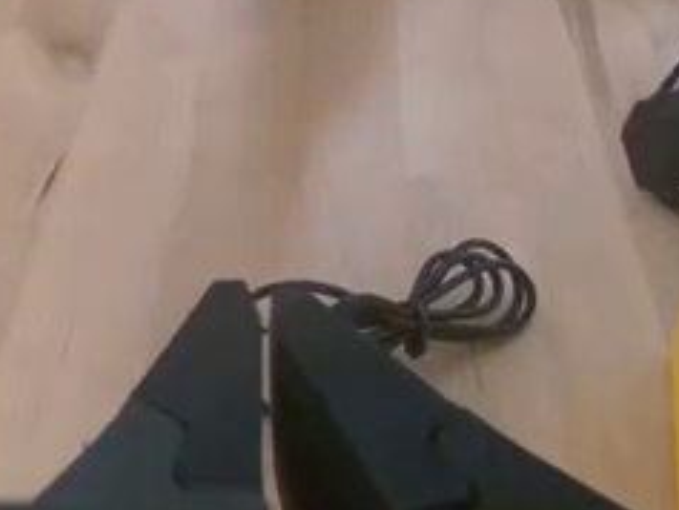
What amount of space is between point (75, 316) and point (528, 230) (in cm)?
19.0

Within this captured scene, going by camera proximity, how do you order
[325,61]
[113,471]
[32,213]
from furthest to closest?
[325,61]
[32,213]
[113,471]

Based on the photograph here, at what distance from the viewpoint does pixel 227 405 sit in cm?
7.5

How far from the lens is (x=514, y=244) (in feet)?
1.280

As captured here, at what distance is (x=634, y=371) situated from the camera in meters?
0.356

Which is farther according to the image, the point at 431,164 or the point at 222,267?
the point at 431,164

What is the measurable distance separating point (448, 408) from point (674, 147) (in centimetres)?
17.0

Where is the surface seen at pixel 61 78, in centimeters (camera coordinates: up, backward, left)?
(7.8, -39.8, 12.4)

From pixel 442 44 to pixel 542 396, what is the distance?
0.215m

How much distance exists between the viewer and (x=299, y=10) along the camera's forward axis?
0.481 metres

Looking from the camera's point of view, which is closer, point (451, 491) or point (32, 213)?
point (451, 491)

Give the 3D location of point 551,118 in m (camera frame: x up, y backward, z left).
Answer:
(0.065, -0.459, -0.098)

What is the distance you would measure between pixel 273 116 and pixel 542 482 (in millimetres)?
358

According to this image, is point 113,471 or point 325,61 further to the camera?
point 325,61

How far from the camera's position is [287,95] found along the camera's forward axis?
42.6cm

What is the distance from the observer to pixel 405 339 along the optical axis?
32.0 centimetres

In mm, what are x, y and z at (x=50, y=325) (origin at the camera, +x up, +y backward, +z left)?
(-24, -306, 98)

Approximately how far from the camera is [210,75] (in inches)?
16.70

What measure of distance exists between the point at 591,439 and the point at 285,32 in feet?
0.798

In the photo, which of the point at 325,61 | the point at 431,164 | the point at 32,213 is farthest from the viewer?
the point at 325,61

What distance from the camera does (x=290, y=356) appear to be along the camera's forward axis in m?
0.088

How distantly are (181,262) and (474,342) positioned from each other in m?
0.109

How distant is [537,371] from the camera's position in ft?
1.135
